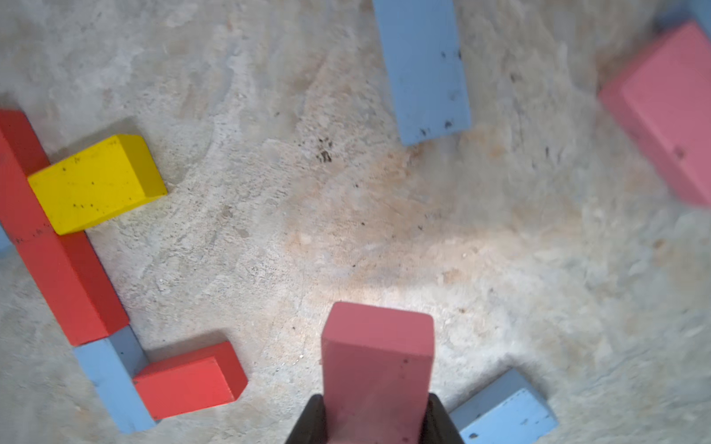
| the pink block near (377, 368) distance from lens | 7.4 cm. |
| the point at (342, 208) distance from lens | 15.1 cm. |
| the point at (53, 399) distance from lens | 21.9 cm. |
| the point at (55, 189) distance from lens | 16.3 cm. |
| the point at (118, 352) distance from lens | 18.3 cm. |
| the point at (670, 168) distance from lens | 11.7 cm. |
